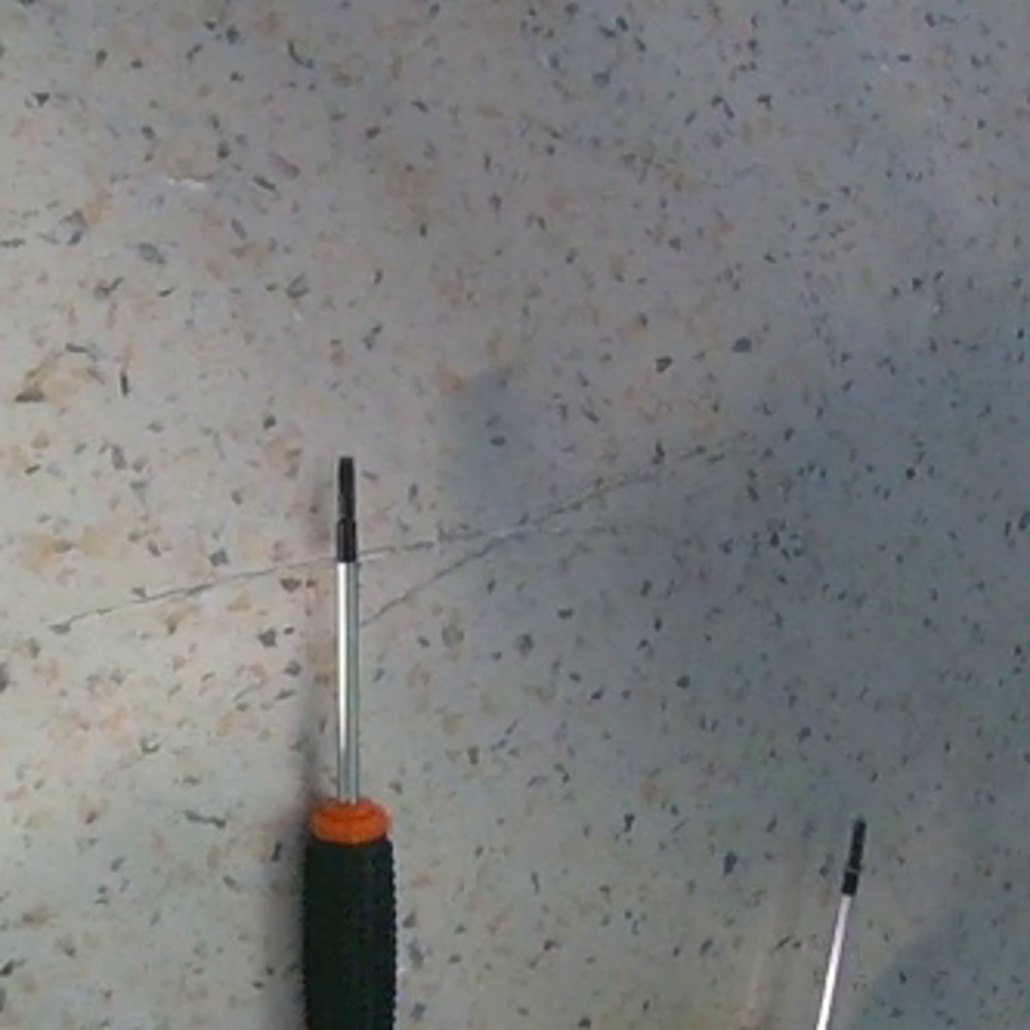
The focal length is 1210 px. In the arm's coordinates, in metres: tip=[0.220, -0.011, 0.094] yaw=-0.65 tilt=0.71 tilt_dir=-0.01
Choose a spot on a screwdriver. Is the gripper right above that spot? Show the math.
Screwdriver: at (351, 858)
Going straight down, the gripper lands at: (156, 675)
Offset right in the picture ≈ 0.024 m
Offset up in the picture ≈ -0.027 m
Picture right, in the arm's axes = (cos(yaw), sin(yaw)) = (cos(-0.65), sin(-0.65)) = (0.796, -0.605)
Picture up, in the arm's axes = (-sin(yaw), cos(yaw)) = (0.605, 0.796)
Move = offset right × picture right + offset up × picture up = 0.024 × (0.796, -0.605) + (-0.027) × (0.605, 0.796) = (0.003, -0.036) m
New position = tip + move = (0.220, -0.011) + (0.003, -0.036) = (0.223, -0.047) m
Length of the move = √(0.003² + (-0.036)²) = 0.036 m
Lined up (within 0.02 m)? 0.036 ≥ 0.02, so no
